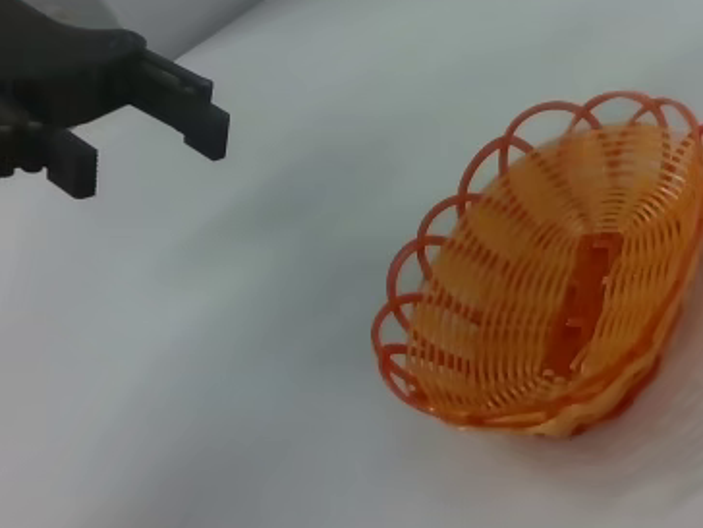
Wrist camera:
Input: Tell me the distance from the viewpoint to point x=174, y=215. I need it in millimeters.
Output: 706 mm
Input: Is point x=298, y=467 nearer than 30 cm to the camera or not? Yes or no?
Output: no
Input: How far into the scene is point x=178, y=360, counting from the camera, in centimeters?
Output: 59.1 cm
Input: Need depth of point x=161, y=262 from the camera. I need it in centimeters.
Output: 67.3 cm
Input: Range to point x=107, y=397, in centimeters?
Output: 59.9 cm
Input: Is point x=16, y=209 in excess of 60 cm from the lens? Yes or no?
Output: yes
